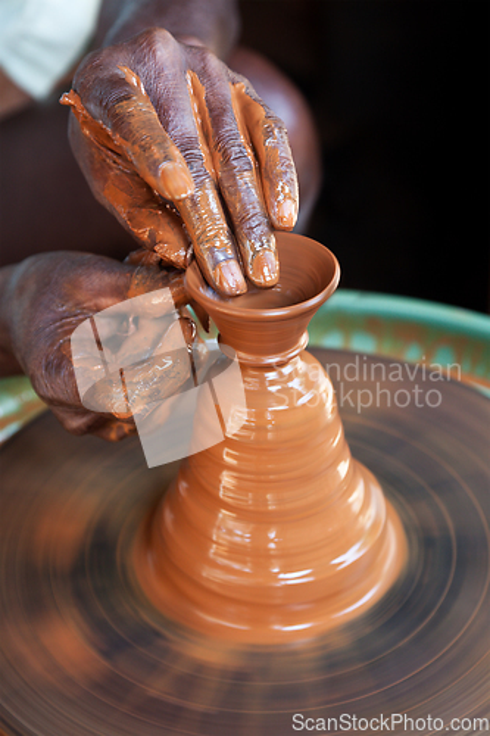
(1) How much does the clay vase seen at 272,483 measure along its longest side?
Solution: Looks like 251 mm.
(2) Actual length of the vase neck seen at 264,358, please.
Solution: 49 mm, roughly.
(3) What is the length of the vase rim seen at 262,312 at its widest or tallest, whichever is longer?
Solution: 84 mm, roughly.
